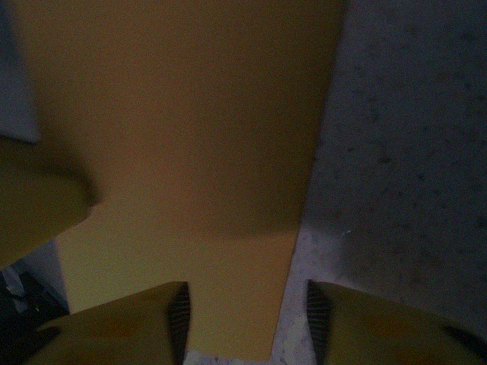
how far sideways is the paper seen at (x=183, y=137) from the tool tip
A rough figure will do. The lateral shift required before the jaws line up with the paper seen at (x=183, y=137) is 0.02m left.
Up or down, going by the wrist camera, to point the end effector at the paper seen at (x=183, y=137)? In this camera frame, the fingers aim at the paper seen at (x=183, y=137) once they move up.
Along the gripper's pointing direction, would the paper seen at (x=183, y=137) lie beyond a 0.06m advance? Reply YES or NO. NO
